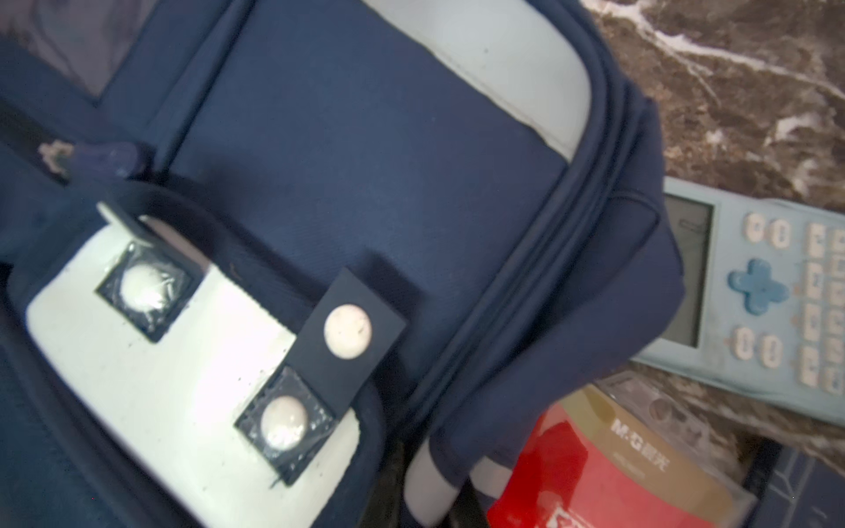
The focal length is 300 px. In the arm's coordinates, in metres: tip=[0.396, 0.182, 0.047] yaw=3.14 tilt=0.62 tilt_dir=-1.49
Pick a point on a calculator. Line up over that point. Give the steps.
Calculator: at (752, 336)
Going straight down, the gripper lands at: (421, 433)
Error right in the picture ≈ 0.141 m
Error up in the picture ≈ 0.027 m
Picture right, in the arm's axes = (cos(yaw), sin(yaw)) = (cos(3.14), sin(3.14)) = (-1.000, 0.002)
Picture up, in the arm's axes = (-sin(yaw), cos(yaw)) = (-0.002, -1.000)
Move = error right · picture right + error up · picture up = 0.141 · (-1.000, 0.002) + 0.027 · (-0.002, -1.000) = (-0.141, -0.027) m
New position = tip + move = (0.396, 0.182) + (-0.141, -0.027) = (0.255, 0.155) m
Distance to move = √((-0.141)² + (-0.027)²) = 0.144 m
Lined up before moving (within 0.02 m)? 0.144 ≥ 0.02, so no
